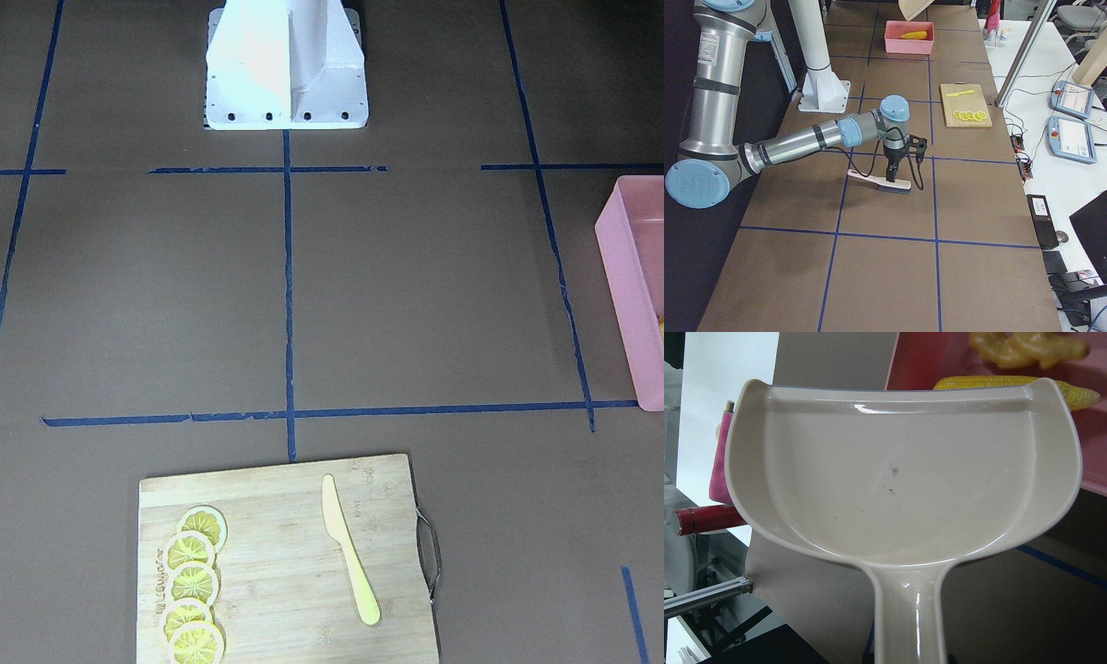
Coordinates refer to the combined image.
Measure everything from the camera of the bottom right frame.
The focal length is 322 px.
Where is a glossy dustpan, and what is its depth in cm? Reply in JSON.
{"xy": [900, 485], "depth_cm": 23.1}
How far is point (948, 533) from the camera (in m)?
0.22
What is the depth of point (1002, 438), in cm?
24.2
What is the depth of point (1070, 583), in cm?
38.3
